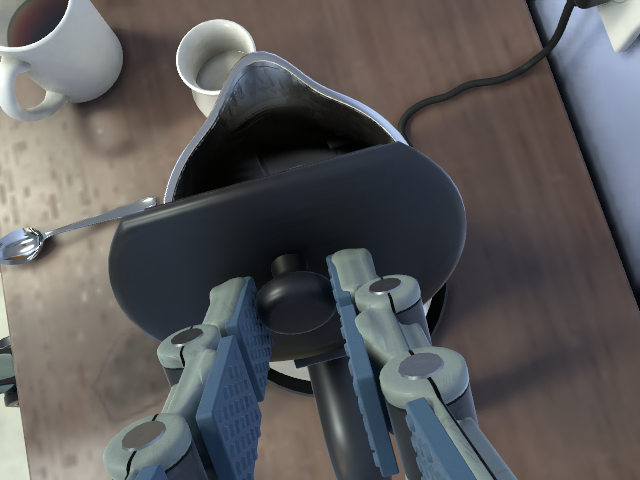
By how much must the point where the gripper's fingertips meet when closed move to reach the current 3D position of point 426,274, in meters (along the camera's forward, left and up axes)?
(0.040, -0.042, 0.013)

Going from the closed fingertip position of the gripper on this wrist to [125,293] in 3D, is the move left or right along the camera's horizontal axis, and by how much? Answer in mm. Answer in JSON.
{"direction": "left", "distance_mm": 55}

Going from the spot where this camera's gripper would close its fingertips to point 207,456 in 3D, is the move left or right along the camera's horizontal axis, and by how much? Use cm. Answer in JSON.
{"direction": "left", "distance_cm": 1.8}

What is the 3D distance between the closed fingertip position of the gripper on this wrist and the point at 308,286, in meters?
0.012

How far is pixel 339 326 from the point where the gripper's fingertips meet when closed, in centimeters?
5.5

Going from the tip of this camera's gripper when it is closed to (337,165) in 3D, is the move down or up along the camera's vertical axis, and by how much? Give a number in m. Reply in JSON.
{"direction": "up", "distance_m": 0.046}

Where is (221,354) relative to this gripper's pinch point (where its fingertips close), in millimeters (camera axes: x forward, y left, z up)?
(-30, 17, -1)

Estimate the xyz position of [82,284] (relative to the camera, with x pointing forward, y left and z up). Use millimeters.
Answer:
(489, 192, -36)

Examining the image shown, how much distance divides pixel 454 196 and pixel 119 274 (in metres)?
0.105

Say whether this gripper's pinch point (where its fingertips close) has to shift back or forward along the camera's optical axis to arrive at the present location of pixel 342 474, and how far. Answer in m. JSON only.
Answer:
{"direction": "forward", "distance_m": 0.086}

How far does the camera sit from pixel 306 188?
16.9 cm

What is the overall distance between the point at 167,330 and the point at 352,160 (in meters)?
0.090

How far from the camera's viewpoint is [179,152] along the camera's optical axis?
1.654 ft

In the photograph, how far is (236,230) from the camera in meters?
0.174

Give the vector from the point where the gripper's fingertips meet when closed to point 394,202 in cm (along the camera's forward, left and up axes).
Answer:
(0.8, -2.8, 3.6)

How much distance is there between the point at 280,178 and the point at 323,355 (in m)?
0.102

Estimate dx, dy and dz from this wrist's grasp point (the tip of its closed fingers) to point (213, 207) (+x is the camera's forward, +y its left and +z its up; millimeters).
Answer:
(1, 24, 34)

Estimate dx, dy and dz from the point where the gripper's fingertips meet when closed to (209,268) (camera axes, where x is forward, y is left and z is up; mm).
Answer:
(13, 28, 16)

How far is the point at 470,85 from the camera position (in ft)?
1.599

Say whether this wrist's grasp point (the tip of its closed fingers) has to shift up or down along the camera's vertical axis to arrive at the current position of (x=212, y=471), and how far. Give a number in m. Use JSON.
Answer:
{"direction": "down", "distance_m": 0.024}
